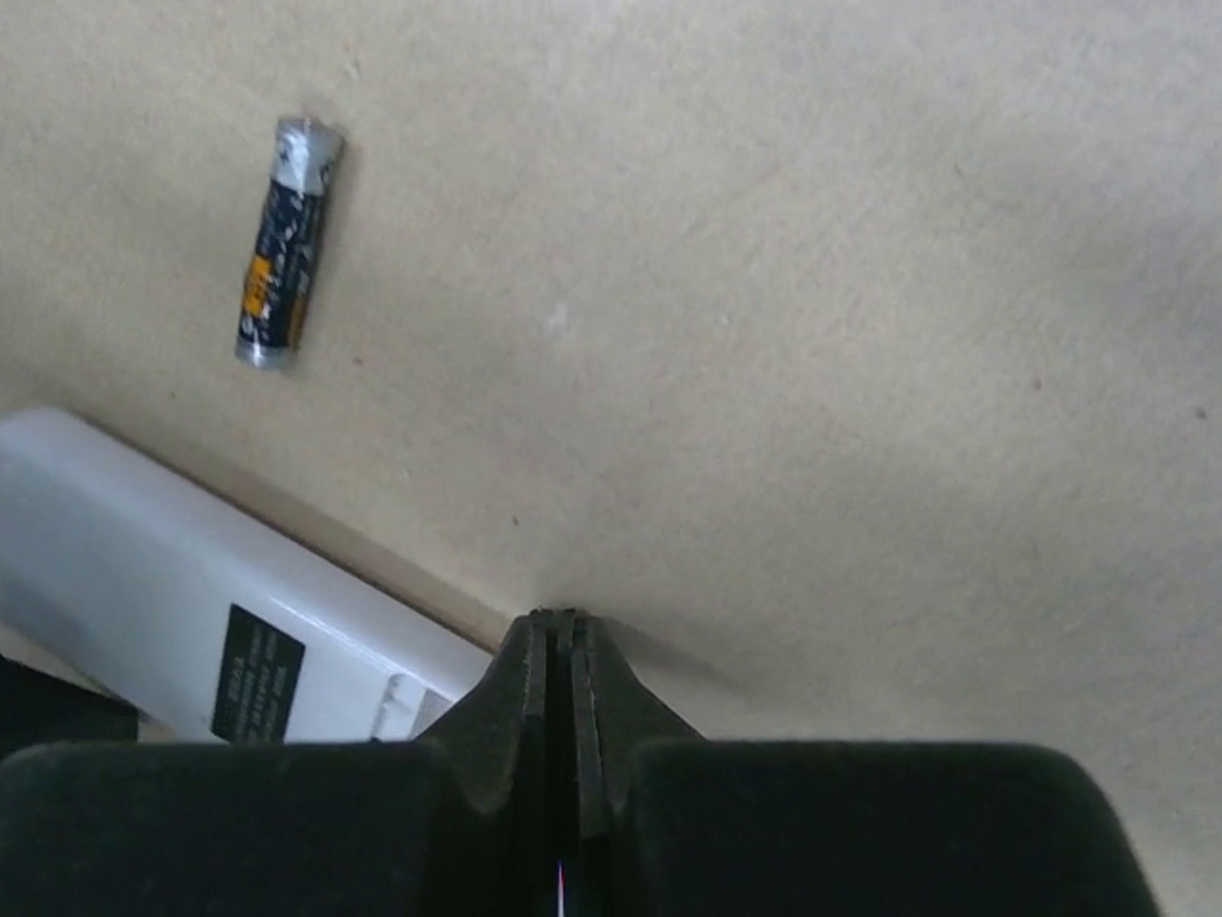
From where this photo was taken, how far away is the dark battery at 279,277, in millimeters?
Roughly 137mm.
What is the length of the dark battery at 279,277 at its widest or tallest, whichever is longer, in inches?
I'd guess 1.7in.
